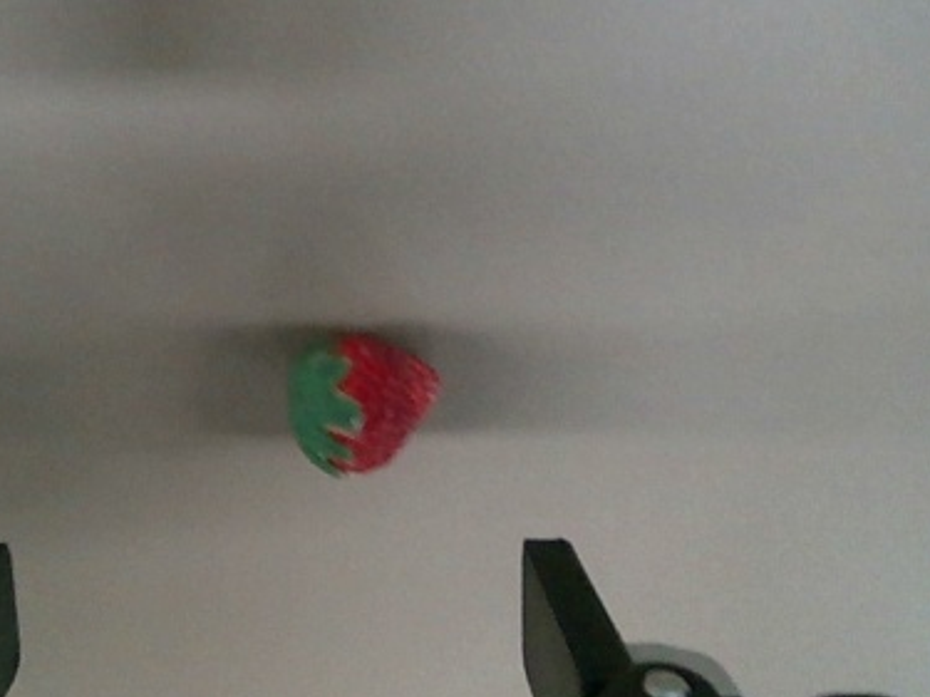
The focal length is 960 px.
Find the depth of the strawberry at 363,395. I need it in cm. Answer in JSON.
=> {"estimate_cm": 20.7}
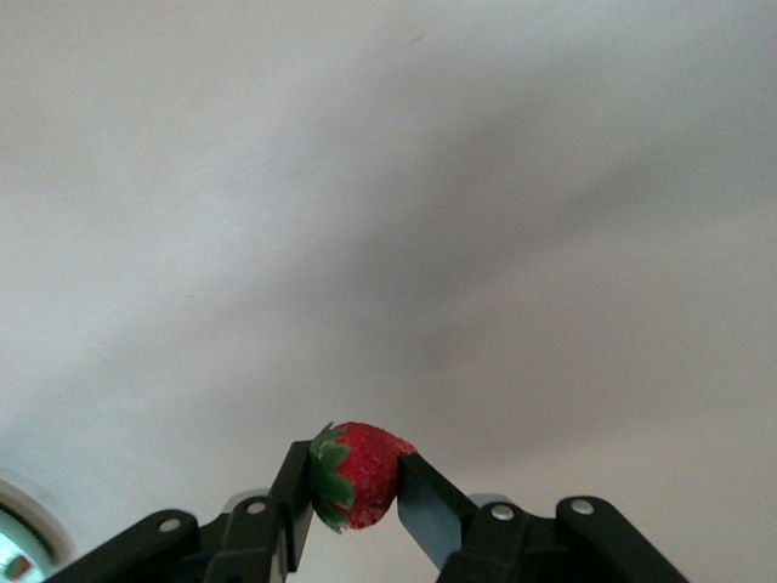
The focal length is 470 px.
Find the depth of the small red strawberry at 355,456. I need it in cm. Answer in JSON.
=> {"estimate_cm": 13.4}
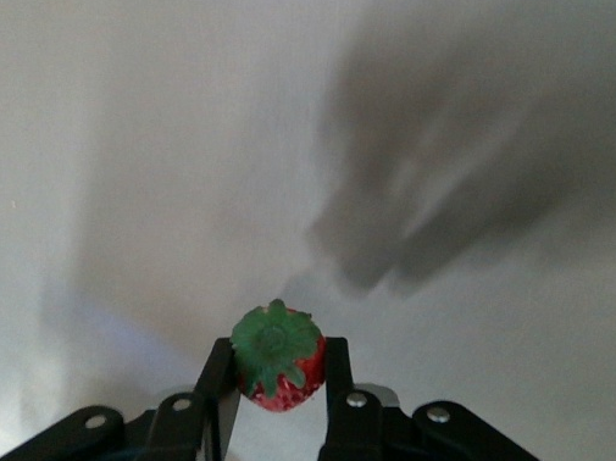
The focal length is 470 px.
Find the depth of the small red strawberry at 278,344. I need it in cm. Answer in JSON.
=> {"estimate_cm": 14.1}
